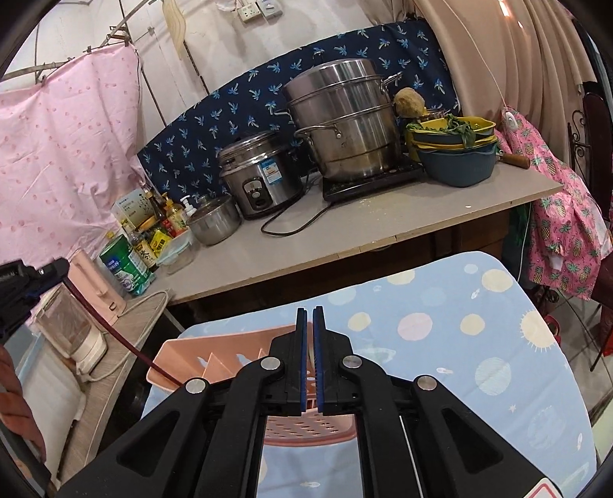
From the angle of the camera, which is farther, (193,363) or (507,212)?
(507,212)

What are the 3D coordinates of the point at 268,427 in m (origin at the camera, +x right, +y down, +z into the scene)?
(-0.036, 0.167, 0.177)

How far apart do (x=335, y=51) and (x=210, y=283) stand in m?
0.91

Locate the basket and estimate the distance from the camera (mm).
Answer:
(214,357), 221 mm

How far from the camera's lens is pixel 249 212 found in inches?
30.67

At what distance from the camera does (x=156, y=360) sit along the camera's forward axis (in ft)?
0.67

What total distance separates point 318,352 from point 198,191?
1.17 m

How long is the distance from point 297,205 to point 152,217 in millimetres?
698

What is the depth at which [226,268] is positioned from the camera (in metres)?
0.58

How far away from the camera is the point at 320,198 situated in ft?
2.42

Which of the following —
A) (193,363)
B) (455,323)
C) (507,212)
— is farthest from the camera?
(507,212)

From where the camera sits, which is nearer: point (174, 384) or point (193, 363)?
point (174, 384)

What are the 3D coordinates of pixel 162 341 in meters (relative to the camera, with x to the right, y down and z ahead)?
(-0.402, 0.254, 0.544)

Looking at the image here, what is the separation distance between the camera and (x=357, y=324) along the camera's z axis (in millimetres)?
334

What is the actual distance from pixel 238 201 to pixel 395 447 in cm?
79.0

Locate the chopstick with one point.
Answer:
(114, 330)

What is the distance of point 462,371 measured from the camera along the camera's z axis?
20.1 centimetres

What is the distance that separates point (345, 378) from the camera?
0.231ft

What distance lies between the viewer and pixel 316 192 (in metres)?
0.80
